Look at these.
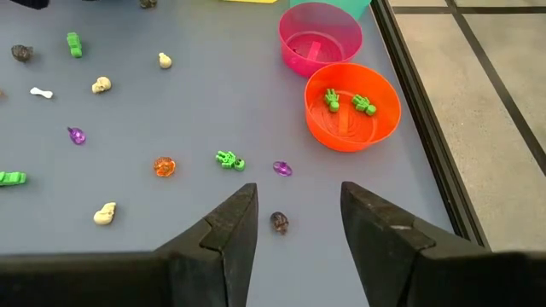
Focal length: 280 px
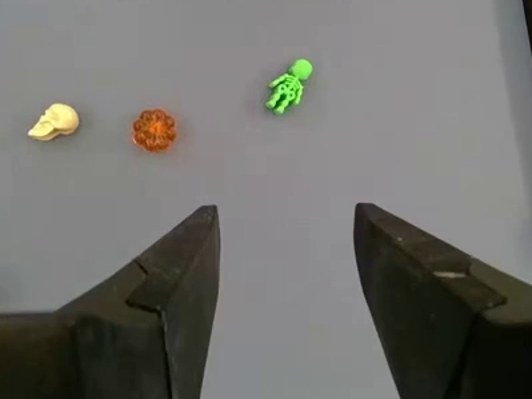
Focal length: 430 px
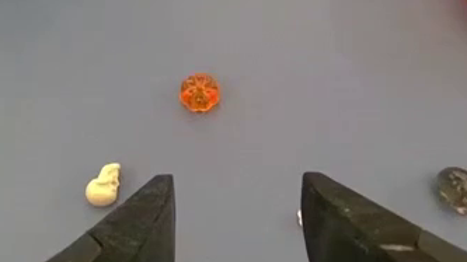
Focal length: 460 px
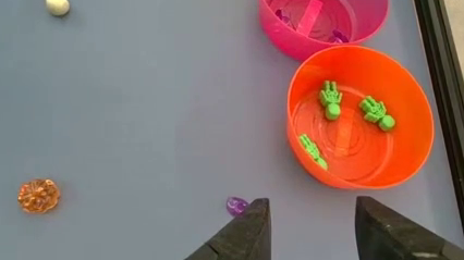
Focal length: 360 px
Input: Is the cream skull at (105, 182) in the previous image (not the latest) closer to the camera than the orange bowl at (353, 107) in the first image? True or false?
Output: True.
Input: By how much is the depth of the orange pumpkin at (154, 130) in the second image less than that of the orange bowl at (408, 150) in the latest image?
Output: 5.6 cm.
